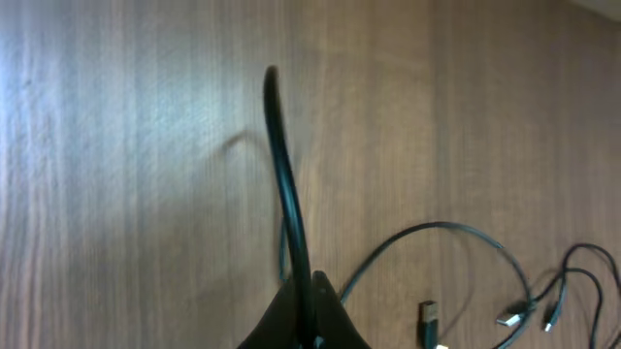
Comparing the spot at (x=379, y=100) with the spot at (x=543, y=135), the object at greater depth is the spot at (x=543, y=135).
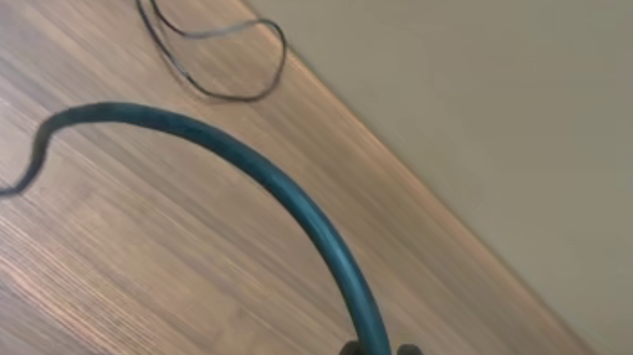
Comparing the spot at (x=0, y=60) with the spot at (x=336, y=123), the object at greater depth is the spot at (x=336, y=123).
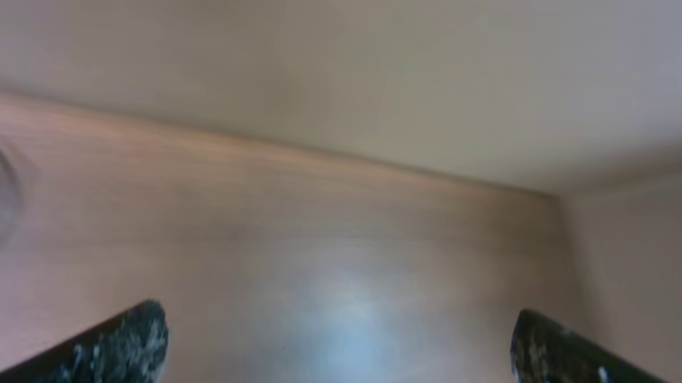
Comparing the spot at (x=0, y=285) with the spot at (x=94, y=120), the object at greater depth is the spot at (x=94, y=120).
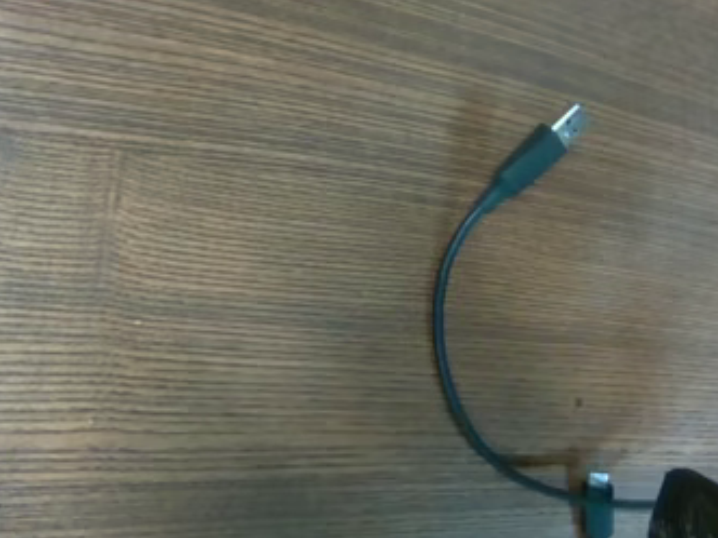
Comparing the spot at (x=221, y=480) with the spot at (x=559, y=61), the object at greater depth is the spot at (x=559, y=61).
